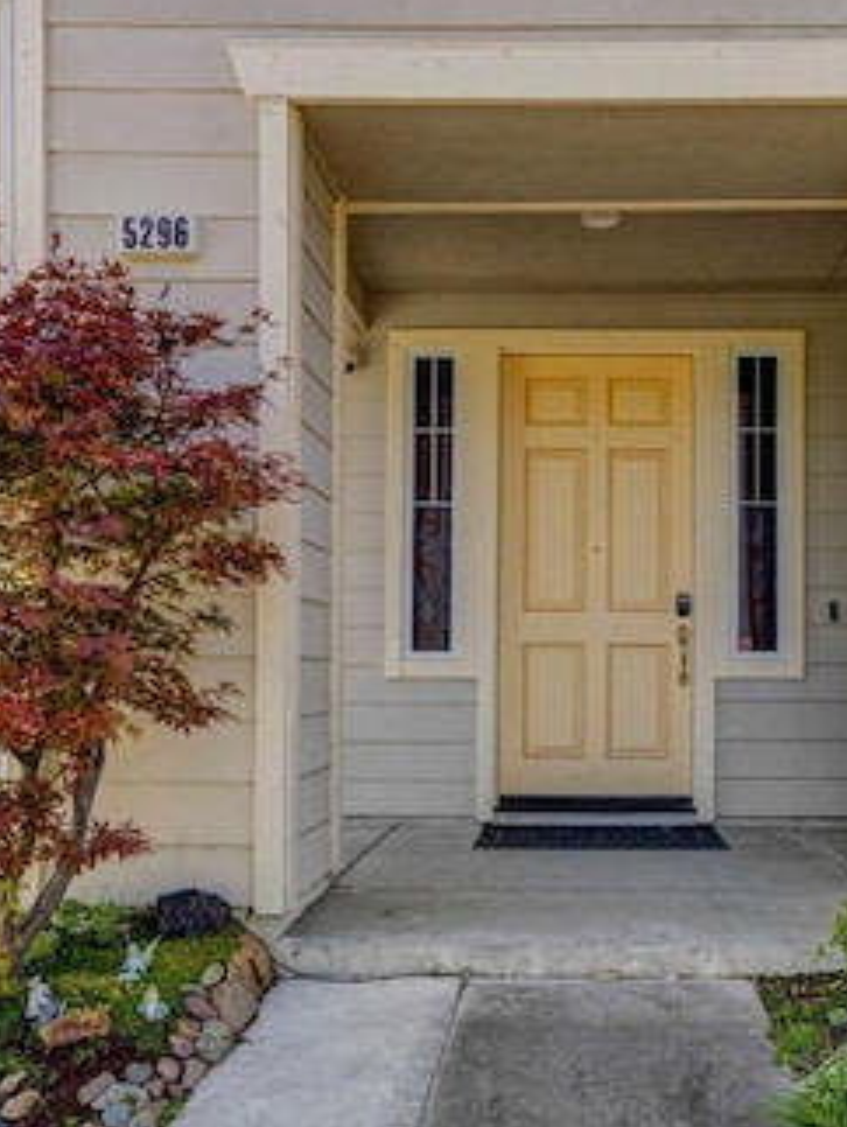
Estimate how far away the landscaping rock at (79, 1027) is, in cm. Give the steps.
Opposite edges: (37, 1035), (113, 1019)
Physical size ≈ 18.7 cm
Size in the image = √((113 - 37)² + (1035 - 1019)²) = 78 px
Focal length ≈ 1050 px
Depth = focal length × physical size / size in the image = 1050 × 18.7 / 78 = 251.7 cm
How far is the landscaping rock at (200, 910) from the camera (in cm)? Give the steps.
Opposite edges: (152, 921), (235, 910)
Physical size ≈ 24.3 cm
Size in the image = √((235 - 152)² + (921 - 910)²) = 84 px
Depth = focal length × physical size / size in the image = 1050 × 24.3 / 84 = 303.8 cm
